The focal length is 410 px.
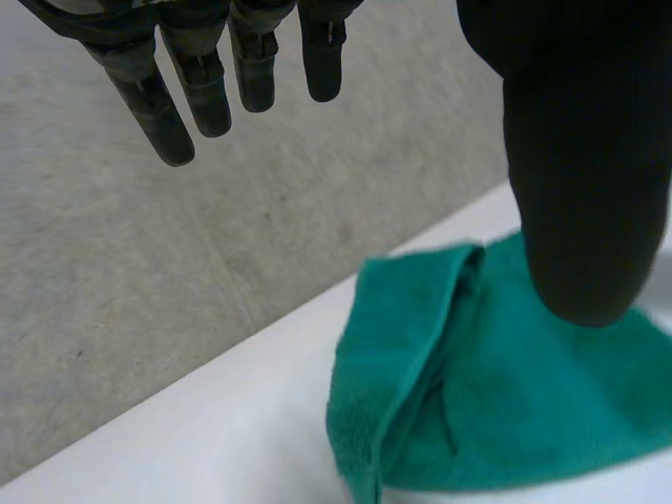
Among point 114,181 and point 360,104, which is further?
point 360,104

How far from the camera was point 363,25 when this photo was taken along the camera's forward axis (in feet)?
2.303

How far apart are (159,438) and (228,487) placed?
6.03 inches

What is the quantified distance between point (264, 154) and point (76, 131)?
0.247m

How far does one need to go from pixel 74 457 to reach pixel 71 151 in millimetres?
377

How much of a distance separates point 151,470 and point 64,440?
0.665 feet

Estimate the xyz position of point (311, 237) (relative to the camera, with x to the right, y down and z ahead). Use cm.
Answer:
(-4.2, -2.9, 67.2)

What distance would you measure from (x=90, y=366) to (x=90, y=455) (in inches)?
4.31

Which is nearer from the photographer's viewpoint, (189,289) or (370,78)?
(189,289)

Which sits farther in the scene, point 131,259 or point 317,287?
point 317,287

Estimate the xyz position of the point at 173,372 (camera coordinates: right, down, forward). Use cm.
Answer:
(-23.2, 16.6, 58.3)

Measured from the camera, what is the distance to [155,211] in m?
0.566

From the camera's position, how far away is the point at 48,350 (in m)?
0.515

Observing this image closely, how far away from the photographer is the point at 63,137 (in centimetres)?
51.4

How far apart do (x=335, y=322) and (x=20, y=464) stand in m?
0.427

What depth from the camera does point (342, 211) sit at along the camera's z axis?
0.696m

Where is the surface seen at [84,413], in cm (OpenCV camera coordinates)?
(-33.1, 20.7, 53.5)

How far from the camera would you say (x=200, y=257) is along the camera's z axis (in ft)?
1.951

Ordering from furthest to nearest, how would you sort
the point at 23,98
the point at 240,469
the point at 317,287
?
the point at 317,287 > the point at 23,98 > the point at 240,469

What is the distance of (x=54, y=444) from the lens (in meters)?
0.521

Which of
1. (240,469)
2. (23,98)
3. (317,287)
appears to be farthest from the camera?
(317,287)

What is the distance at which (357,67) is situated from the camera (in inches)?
27.55

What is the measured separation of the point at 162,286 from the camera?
1.879 feet
